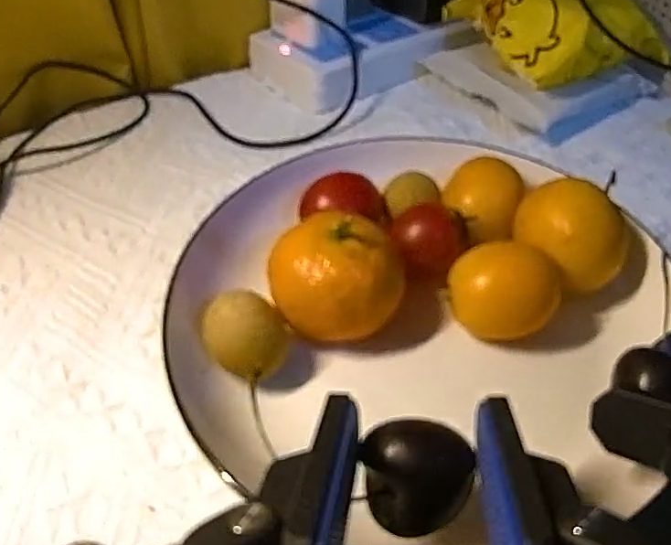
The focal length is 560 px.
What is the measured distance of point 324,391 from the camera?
0.574ft

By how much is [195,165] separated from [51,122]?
0.374 feet

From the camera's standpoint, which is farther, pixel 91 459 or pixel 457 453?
pixel 91 459

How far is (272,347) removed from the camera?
0.555ft

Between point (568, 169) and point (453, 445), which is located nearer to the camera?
point (453, 445)

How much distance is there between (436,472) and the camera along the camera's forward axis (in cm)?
11.2

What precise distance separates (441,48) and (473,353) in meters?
0.220

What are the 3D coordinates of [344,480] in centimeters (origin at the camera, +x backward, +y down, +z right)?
(-9.6, 3.7, 0.1)

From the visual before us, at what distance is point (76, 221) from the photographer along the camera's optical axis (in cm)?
24.0

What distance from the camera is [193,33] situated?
1.020 feet

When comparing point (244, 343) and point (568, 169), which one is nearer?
point (244, 343)

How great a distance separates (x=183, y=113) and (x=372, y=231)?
0.591 ft

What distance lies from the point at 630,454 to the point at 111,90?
1.090 ft

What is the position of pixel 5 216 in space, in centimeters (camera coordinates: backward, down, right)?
(-24.2, -2.7, -16.4)

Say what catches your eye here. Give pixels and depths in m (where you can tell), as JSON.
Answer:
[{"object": "cherry", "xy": [417, 490], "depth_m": 0.112}, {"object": "yellow bag", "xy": [555, 27], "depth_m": 0.271}, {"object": "white plate", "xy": [600, 463]}]

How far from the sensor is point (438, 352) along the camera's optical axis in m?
0.186

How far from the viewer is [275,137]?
287 millimetres

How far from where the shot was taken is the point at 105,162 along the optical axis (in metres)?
0.271
